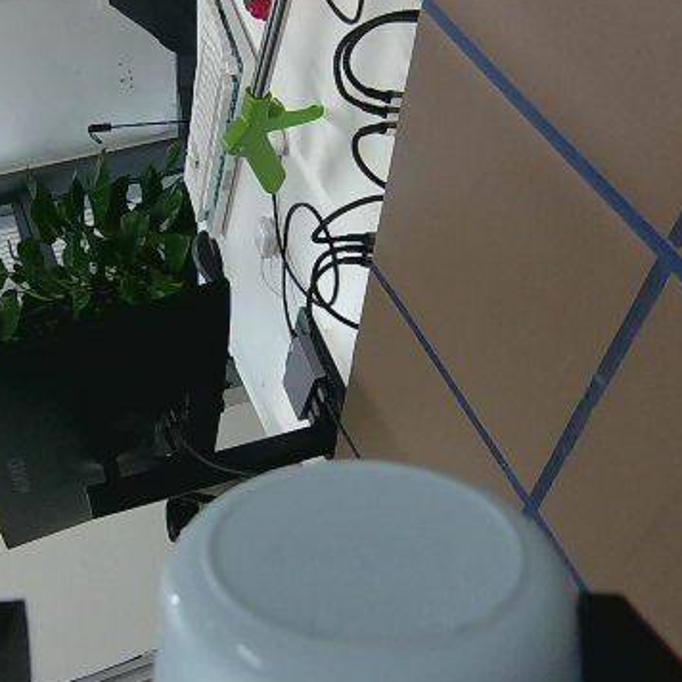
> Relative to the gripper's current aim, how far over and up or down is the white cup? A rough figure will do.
0.01m right, 0.02m up
